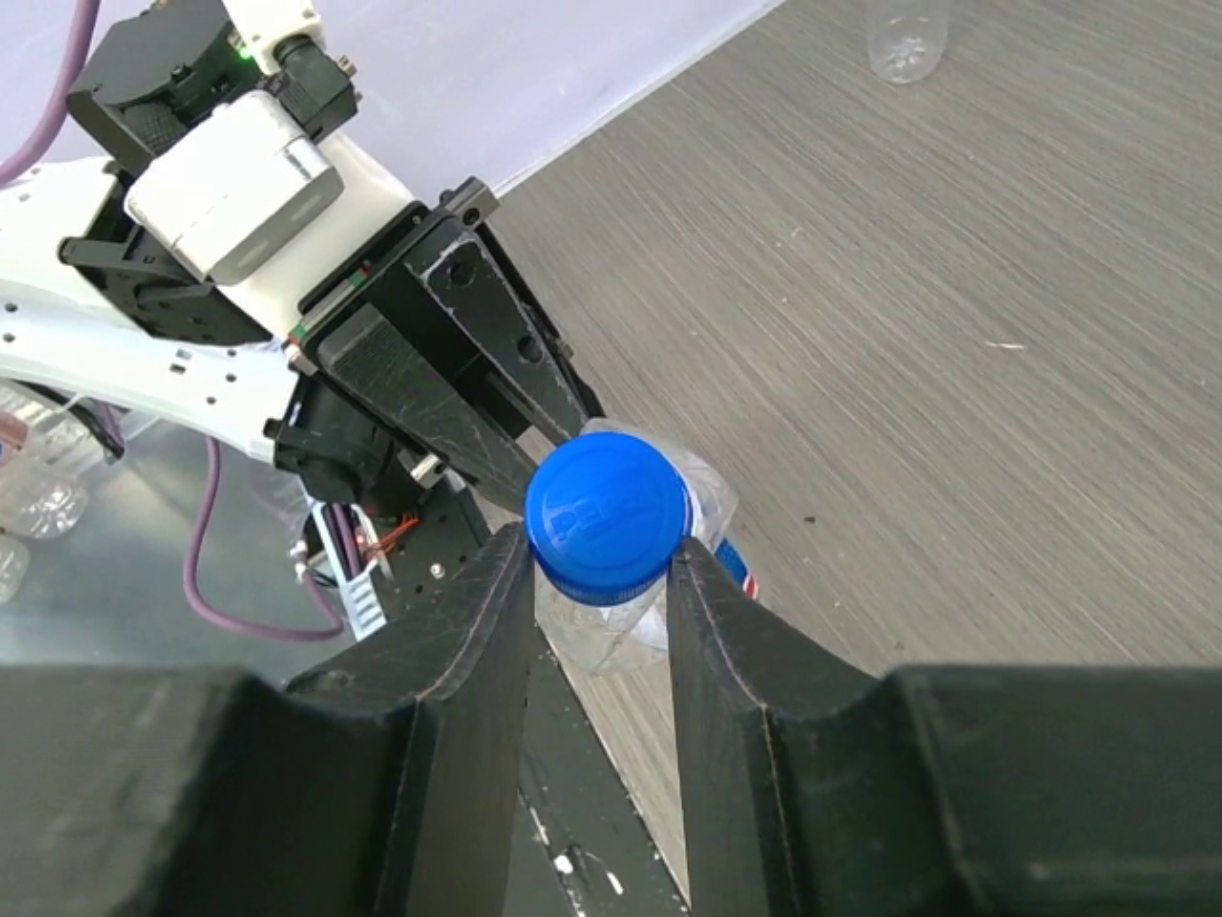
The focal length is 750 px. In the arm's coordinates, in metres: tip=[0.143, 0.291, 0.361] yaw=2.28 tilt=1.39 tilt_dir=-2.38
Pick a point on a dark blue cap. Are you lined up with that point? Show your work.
Dark blue cap: pixel (608, 511)
Going straight down, the gripper lands at: (599, 548)
Gap right in the picture ≈ 0.008 m
Gap up in the picture ≈ -0.002 m
Picture right, in the arm's axes = (cos(yaw), sin(yaw)) = (cos(2.28), sin(2.28)) = (-0.651, 0.759)
Picture up, in the arm's axes = (-sin(yaw), cos(yaw)) = (-0.759, -0.651)
Move = gap right × picture right + gap up × picture up = 0.008 × (-0.651, 0.759) + (-0.002) × (-0.759, -0.651) = (-0.004, 0.007) m
Target = tip + move = (0.143, 0.291) + (-0.004, 0.007) = (0.139, 0.298) m
Length of the move = √((-0.004)² + 0.007²) = 0.008 m
Lined up (within 0.02 m)? 0.008 < 0.02, so yes
